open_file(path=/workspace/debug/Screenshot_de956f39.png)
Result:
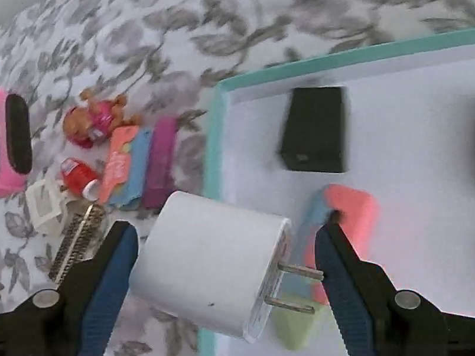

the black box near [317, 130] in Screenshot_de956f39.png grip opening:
4.0 cm
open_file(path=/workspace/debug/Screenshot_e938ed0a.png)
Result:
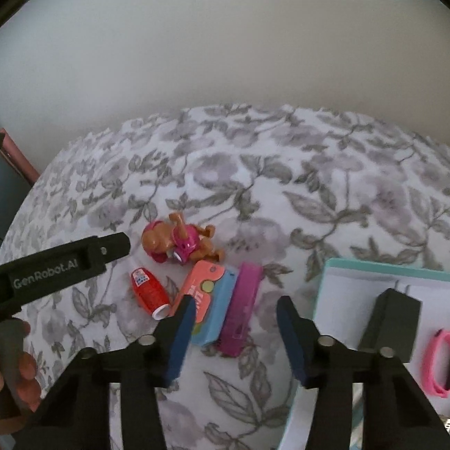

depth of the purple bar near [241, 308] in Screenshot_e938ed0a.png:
16.8 cm
